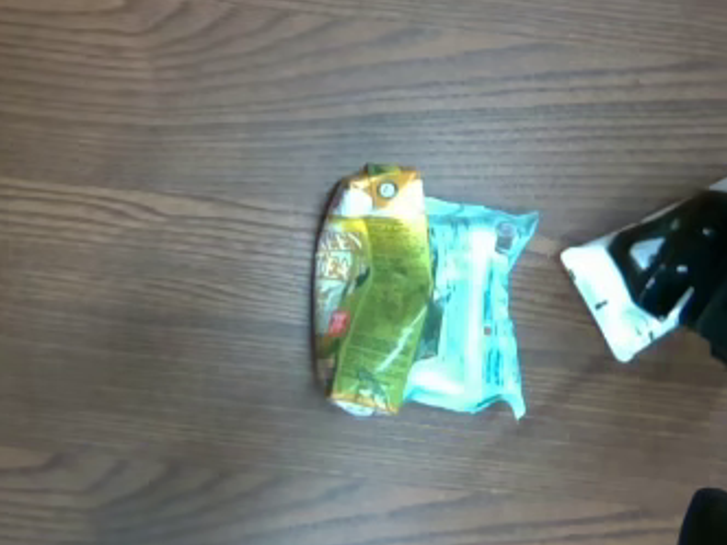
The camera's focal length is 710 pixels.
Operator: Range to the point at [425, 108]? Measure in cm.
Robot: 45 centimeters
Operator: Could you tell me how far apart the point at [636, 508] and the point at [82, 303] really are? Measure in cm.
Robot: 36 centimeters
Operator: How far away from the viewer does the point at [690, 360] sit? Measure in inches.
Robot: 18 inches
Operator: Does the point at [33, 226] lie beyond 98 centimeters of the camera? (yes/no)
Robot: no
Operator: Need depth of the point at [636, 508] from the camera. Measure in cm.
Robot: 45 centimeters
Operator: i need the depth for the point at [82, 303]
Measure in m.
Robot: 0.42 meters
